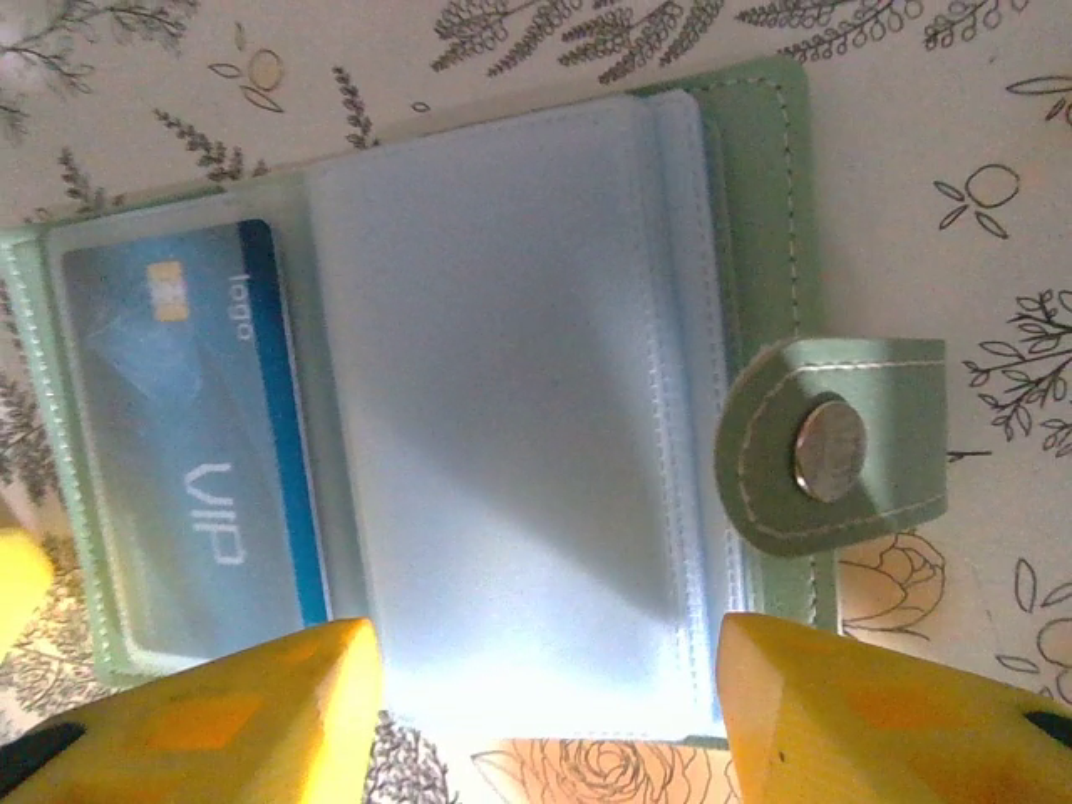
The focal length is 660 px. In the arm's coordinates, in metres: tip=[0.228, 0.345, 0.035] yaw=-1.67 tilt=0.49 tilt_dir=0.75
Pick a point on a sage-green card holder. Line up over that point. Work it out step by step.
Sage-green card holder: at (771, 201)
Where the gripper would land: (583, 606)
Error right in the image ≈ 0.027 m
Error up in the image ≈ 0.064 m
Image right, in the arm's axes = (cos(yaw), sin(yaw)) = (cos(-1.67), sin(-1.67)) = (-0.099, -0.995)
Image up, in the arm's axes = (-sin(yaw), cos(yaw)) = (0.995, -0.099)
Move = error right × image right + error up × image up = 0.027 × (-0.099, -0.995) + 0.064 × (0.995, -0.099) = (0.061, -0.033) m
Target = tip + move = (0.228, 0.345) + (0.061, -0.033) = (0.289, 0.312) m
Distance to move = √(0.061² + (-0.033)²) = 0.069 m
Lined up before moving (within 0.02 m)? 0.069 ≥ 0.02, so no
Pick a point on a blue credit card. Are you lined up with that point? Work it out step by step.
Blue credit card: at (201, 439)
Where the gripper would land: (583, 606)
Error right in the image ≈ -0.079 m
Error up in the image ≈ 0.024 m
Image right, in the arm's axes = (cos(yaw), sin(yaw)) = (cos(-1.67), sin(-1.67)) = (-0.099, -0.995)
Image up, in the arm's axes = (-sin(yaw), cos(yaw)) = (0.995, -0.099)
Move = error right × image right + error up × image up = -0.079 × (-0.099, -0.995) + 0.024 × (0.995, -0.099) = (0.032, 0.076) m
Target = tip + move = (0.228, 0.345) + (0.032, 0.076) = (0.260, 0.421) m
Distance to move = √(0.032² + 0.076²) = 0.082 m
Lined up (within 0.02 m)? 0.082 ≥ 0.02, so no
